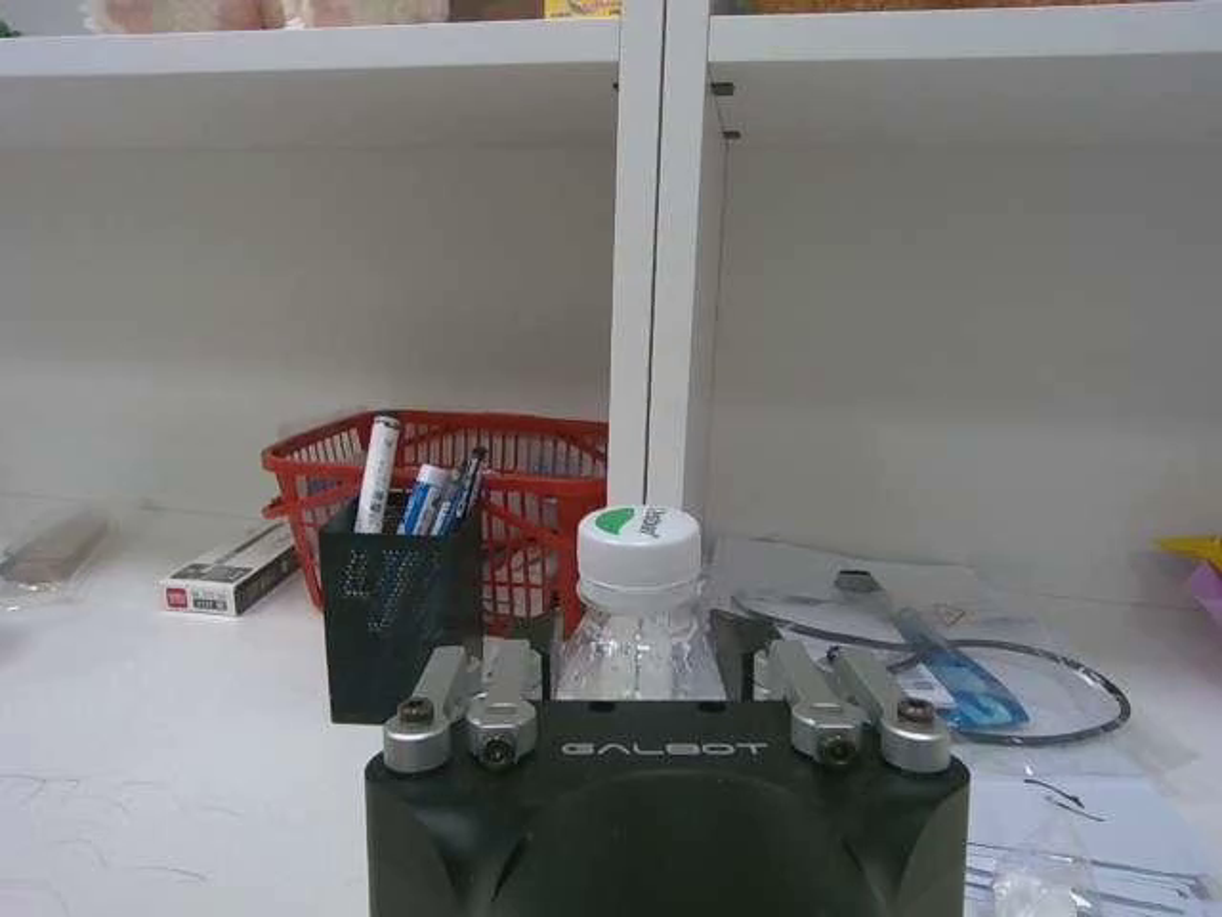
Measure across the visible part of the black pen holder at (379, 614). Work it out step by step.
Real size ≈ 8.2 cm
Edges: (323, 614), (480, 614)
Apparent size = 480 − 323 = 157 px
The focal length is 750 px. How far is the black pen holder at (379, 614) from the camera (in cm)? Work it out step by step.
Distance from the camera = focal length × real size / apparent size = 750 × 8.2 / 157 = 39.2 cm
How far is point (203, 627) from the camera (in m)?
0.502
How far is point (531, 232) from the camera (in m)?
0.586
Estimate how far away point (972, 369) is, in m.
0.551
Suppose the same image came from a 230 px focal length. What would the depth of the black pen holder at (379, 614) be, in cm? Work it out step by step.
Distance from the camera = focal length × real size / apparent size = 230 × 8.2 / 157 = 12.0 cm
